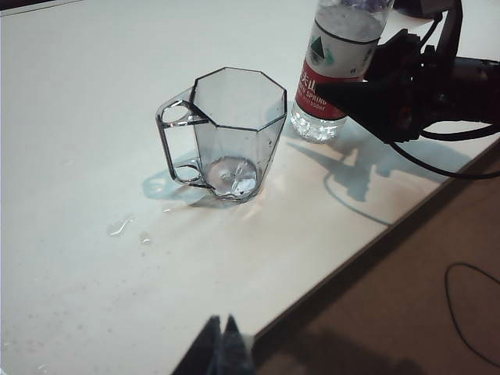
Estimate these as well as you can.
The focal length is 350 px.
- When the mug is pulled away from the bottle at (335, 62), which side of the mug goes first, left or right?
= left
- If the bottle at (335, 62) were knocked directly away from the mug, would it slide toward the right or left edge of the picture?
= right
